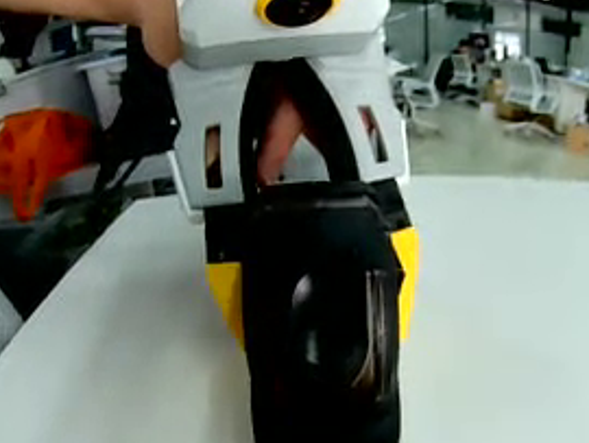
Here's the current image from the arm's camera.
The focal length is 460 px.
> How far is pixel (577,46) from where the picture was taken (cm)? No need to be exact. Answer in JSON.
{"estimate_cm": 441}
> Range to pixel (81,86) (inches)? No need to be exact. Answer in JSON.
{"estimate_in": 47}
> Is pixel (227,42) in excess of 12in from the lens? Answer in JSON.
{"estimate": false}
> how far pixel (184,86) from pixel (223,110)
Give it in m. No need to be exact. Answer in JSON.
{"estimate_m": 0.02}
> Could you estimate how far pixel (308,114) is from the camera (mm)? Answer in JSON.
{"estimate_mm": 202}
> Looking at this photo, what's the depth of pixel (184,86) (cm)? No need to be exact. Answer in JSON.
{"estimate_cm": 18}
